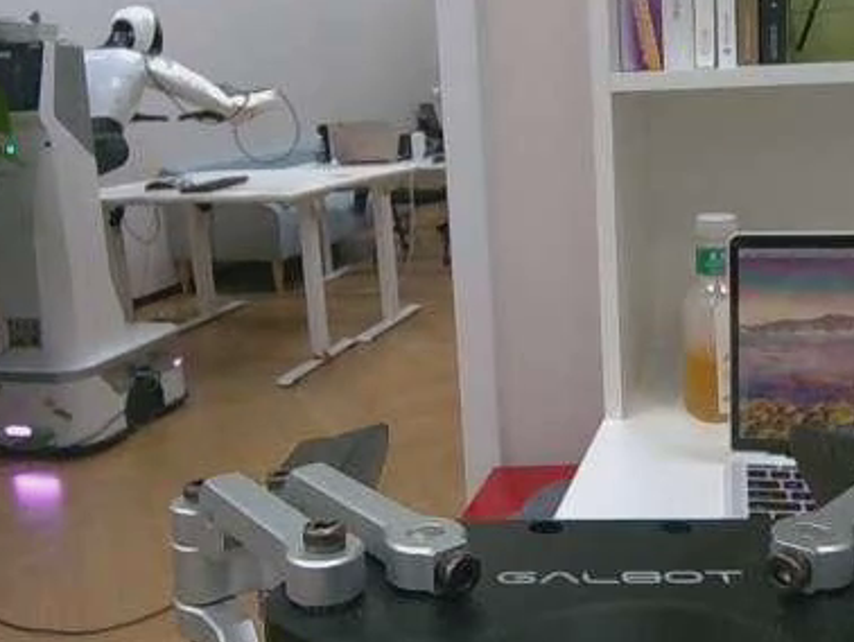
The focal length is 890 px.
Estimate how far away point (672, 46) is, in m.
0.874
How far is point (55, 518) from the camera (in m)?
2.342
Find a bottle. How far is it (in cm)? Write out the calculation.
Location: (706, 306)
Edges: (705, 421), (710, 213)
Size in pixels = sqrt((710 - 705)^2 + (421 - 213)^2) = 208 px
Actual size: about 20.6 cm
Depth = focal length * actual size / size in pixels = 890 * 20.6 / 208 = 88.1 cm
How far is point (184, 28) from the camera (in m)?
4.821
